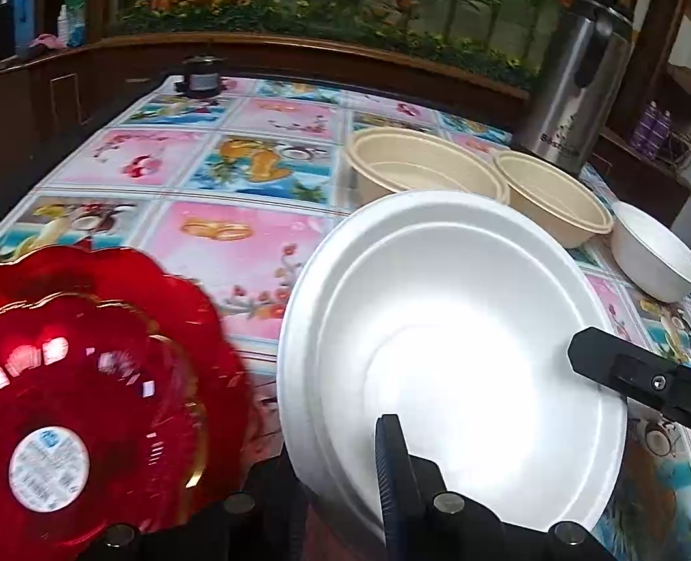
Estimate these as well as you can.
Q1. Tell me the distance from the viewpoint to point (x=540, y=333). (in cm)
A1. 15.2 centimeters

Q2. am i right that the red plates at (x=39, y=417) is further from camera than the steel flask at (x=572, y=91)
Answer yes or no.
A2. No

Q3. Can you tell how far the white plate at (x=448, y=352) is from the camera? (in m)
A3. 0.151 meters

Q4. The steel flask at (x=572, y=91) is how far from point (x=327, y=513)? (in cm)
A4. 60.7 centimeters

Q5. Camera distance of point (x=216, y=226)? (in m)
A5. 0.288 meters

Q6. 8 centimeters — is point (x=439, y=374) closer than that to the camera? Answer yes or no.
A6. No

